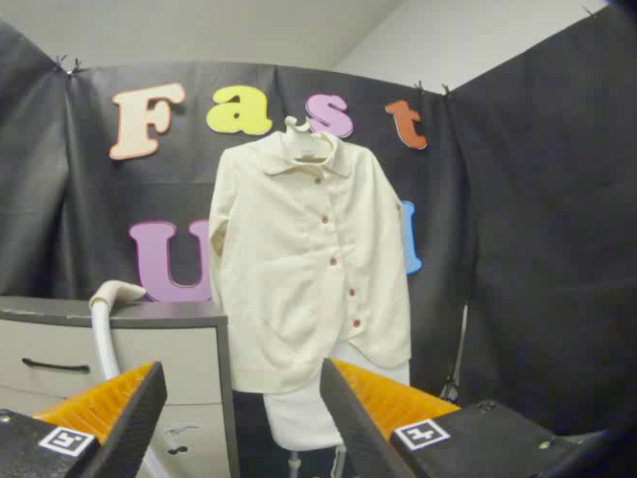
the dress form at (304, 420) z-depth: 0.55 m
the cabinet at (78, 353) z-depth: 0.32 m
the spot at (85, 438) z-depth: 0.05 m
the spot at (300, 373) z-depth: 0.58 m
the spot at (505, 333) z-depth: 1.12 m
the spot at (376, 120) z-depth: 1.26 m
